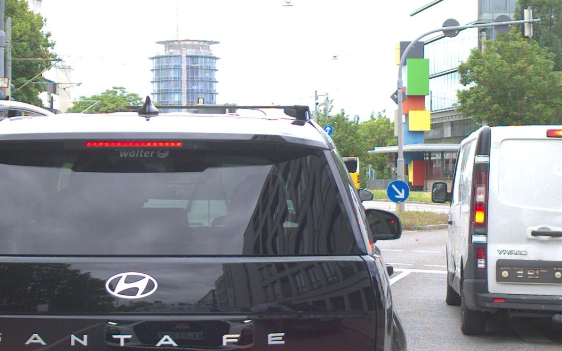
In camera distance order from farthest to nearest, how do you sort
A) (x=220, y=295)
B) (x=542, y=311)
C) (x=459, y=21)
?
1. (x=459, y=21)
2. (x=542, y=311)
3. (x=220, y=295)

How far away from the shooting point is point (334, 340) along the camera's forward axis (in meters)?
4.88

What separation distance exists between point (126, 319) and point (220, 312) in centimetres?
29

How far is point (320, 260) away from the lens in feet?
16.3

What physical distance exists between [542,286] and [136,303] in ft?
28.9

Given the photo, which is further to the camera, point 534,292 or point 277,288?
point 534,292

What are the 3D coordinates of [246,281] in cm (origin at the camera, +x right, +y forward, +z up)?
(-11, 488, -33)

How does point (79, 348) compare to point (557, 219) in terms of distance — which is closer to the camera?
point (79, 348)

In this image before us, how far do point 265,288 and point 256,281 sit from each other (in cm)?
5

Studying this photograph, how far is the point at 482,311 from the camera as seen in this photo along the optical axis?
13.8m

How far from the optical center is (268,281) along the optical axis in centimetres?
486

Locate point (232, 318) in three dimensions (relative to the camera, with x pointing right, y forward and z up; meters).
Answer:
(-0.15, 4.84, -0.45)

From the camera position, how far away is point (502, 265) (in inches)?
529

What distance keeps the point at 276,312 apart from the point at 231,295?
6.1 inches

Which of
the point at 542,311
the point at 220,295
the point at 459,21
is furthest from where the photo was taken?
the point at 459,21

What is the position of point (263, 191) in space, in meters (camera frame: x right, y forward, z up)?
(-0.06, 5.05, -0.05)

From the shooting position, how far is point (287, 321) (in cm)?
473

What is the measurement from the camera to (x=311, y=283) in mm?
4866

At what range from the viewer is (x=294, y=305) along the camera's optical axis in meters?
4.94

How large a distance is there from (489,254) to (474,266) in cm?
125

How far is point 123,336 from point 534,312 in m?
9.02

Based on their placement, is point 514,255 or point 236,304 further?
point 514,255

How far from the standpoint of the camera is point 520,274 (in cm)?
1341
